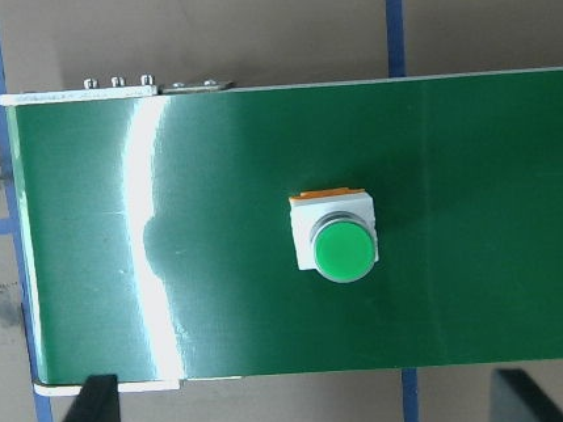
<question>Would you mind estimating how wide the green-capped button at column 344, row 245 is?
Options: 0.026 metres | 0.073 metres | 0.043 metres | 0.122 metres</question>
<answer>0.026 metres</answer>
